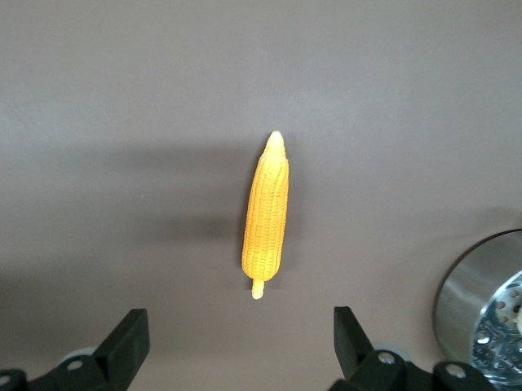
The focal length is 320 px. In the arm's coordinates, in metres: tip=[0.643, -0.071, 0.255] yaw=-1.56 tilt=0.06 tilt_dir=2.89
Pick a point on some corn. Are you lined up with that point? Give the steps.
Corn: pixel (266, 216)
Going straight down, the gripper lands at: (254, 215)
Offset right in the image ≈ 0.014 m
Offset up in the image ≈ 0.000 m
Image right, in the arm's axes = (cos(yaw), sin(yaw)) = (cos(-1.56), sin(-1.56)) = (0.011, -1.000)
Image up, in the arm's axes = (-sin(yaw), cos(yaw)) = (1.000, 0.011)
Move = offset right × image right + offset up × image up = 0.014 × (0.011, -1.000) + 0.000 × (1.000, 0.011) = (0.000, -0.014) m
Target = tip + move = (0.643, -0.071) + (0.000, -0.014) = (0.643, -0.085) m
Length of the move = √(0.000² + (-0.014)²) = 0.014 m
Lined up (within 0.02 m)? 0.014 < 0.02, so yes
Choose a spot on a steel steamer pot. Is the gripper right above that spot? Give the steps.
Steel steamer pot: pixel (480, 302)
Going straight down, the gripper lands at: (254, 215)
Offset right in the image ≈ 0.257 m
Offset up in the image ≈ -0.098 m
Image right, in the arm's axes = (cos(yaw), sin(yaw)) = (cos(-1.56), sin(-1.56)) = (0.011, -1.000)
Image up, in the arm's axes = (-sin(yaw), cos(yaw)) = (1.000, 0.011)
Move = offset right × image right + offset up × image up = 0.257 × (0.011, -1.000) + (-0.098) × (1.000, 0.011) = (-0.095, -0.258) m
Target = tip + move = (0.643, -0.071) + (-0.095, -0.258) = (0.548, -0.329) m
Length of the move = √((-0.095)² + (-0.258)²) = 0.275 m
Lined up (within 0.02 m)? 0.275 ≥ 0.02, so no
